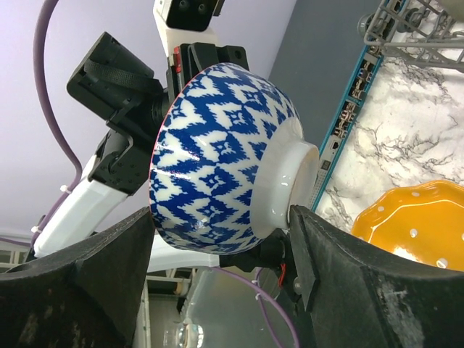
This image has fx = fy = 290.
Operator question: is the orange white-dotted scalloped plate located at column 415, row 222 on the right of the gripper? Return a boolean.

true

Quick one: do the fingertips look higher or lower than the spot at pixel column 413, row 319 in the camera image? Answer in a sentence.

The fingertips are higher in the camera image.

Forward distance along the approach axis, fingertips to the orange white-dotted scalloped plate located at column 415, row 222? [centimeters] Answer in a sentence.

Moving straight along its axis, the tool tip reaches the level of the orange white-dotted scalloped plate located at column 415, row 222 after 7.0 centimeters.

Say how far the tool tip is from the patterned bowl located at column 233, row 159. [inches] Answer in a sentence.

The distance from the fingertips to the patterned bowl located at column 233, row 159 is 1.5 inches.

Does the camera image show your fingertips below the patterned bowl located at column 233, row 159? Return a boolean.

True.

